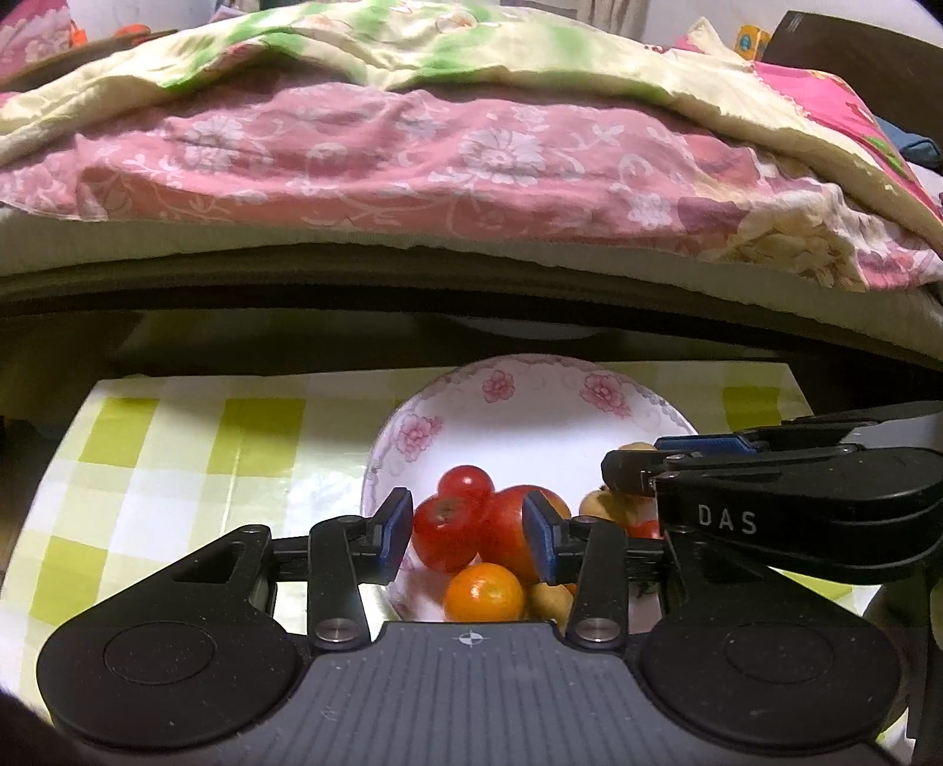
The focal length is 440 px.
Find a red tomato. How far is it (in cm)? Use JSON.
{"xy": [443, 522], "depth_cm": 17.3}
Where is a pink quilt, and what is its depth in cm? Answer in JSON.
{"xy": [266, 147], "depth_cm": 18.2}
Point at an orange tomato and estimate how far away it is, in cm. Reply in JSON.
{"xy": [482, 591], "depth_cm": 15.3}
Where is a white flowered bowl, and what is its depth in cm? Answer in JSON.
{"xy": [535, 418], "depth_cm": 25.1}
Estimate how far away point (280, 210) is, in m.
0.179
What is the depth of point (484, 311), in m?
0.249
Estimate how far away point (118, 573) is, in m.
0.168
